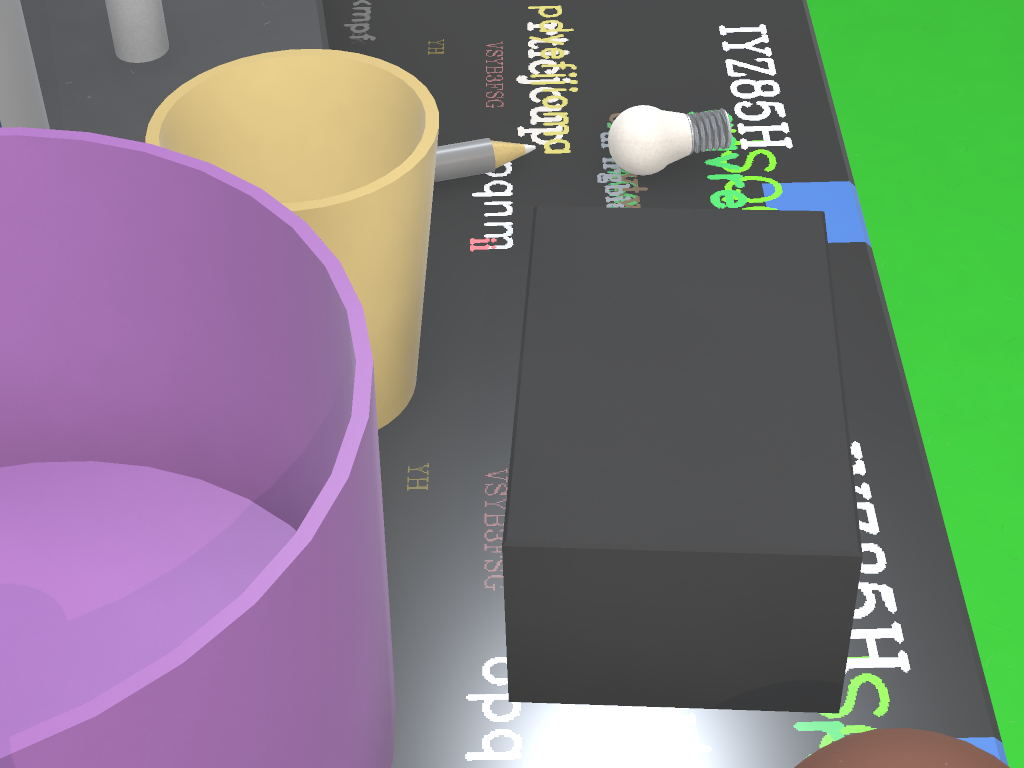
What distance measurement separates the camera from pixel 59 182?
378mm

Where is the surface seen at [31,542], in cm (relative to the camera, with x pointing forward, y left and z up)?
(41.0, 11.0, -3.6)

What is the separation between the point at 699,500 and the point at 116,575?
0.136m

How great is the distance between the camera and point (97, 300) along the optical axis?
397 millimetres

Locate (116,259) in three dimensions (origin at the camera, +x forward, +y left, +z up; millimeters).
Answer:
(388, 85, 27)

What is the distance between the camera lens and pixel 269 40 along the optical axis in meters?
0.553

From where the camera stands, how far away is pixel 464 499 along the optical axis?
1.387 ft

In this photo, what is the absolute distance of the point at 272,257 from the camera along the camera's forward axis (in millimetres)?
358

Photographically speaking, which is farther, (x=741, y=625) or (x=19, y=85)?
(x=19, y=85)

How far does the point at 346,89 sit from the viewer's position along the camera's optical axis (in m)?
0.430

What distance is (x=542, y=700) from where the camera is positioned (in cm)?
37.5

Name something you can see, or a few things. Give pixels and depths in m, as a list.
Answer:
- bulb (664, 137): 0.507 m

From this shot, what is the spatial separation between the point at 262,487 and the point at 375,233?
0.065 m

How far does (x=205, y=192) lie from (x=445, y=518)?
100mm

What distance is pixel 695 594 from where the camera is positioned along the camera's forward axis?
35.1 centimetres

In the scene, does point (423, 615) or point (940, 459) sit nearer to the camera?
point (423, 615)

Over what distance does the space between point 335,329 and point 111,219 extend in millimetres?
70

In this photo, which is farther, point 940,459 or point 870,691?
point 940,459
